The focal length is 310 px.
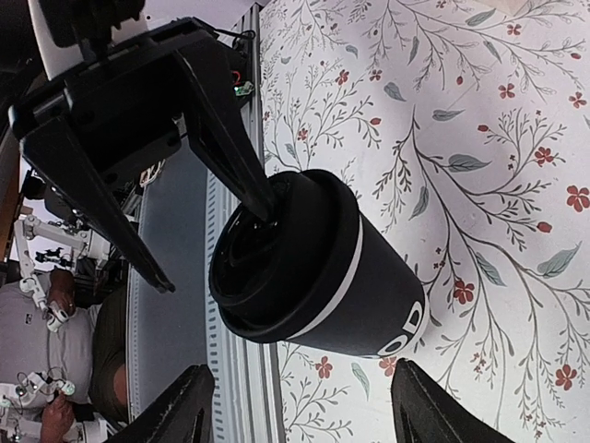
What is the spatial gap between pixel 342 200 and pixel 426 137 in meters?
0.145

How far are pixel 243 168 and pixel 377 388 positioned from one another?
186 millimetres

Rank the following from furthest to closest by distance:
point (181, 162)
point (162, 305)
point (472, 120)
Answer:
point (181, 162)
point (162, 305)
point (472, 120)

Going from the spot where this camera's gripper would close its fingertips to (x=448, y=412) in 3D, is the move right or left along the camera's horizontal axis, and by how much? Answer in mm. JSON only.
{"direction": "right", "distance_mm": 35}

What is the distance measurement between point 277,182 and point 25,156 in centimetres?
10.2

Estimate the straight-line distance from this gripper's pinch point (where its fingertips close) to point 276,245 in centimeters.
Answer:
4.8

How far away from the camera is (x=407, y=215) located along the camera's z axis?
224 millimetres

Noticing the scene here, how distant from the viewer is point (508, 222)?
167 mm

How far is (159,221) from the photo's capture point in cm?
61.6

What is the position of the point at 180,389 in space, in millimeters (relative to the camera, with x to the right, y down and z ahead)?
(-32, 47, 74)

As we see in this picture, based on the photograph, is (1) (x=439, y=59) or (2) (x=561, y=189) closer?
(2) (x=561, y=189)

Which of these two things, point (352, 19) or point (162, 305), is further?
point (162, 305)

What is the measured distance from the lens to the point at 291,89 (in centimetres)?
37.6

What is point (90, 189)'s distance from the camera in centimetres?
9.4

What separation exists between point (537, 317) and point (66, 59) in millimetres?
275

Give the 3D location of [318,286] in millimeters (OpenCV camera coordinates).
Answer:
(8, 24, 112)

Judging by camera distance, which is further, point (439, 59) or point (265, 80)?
point (265, 80)

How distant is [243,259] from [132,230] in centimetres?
4.6

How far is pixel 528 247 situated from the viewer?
15.4cm

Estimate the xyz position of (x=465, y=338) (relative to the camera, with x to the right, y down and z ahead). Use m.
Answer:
(0.107, 0.075, 0.170)

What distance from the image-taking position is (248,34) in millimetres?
517

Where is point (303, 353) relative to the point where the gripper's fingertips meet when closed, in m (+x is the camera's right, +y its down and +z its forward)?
(0.005, 0.067, 0.170)

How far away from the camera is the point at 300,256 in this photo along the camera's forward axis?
4.45 inches

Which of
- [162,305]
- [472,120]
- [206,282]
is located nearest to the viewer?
[472,120]

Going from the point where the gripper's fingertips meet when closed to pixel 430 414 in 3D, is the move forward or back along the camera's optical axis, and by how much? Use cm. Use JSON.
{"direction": "back", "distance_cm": 3.0}

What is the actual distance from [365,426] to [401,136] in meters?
0.233

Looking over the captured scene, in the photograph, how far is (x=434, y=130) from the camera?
221 millimetres
